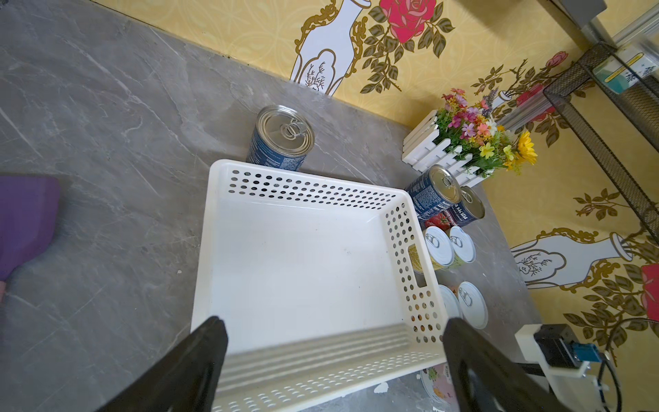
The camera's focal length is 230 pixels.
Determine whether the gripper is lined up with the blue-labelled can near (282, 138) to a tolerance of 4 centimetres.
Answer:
Nope
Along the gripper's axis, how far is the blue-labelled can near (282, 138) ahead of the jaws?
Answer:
Something like 26.0 centimetres.
